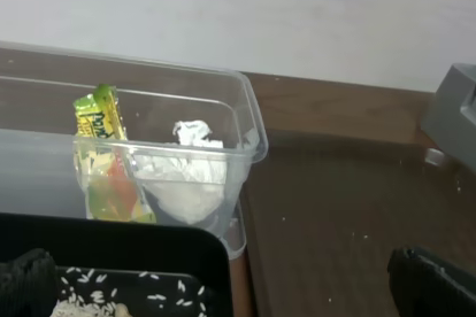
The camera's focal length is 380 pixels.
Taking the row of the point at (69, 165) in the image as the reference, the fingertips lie below it.
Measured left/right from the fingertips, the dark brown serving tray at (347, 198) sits 13.0 centimetres to the right.
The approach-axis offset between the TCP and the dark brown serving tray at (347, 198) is 24.6 centimetres.
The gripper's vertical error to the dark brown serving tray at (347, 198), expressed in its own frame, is 15.5 centimetres down.
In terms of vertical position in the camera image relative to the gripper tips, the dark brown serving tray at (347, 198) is further up.
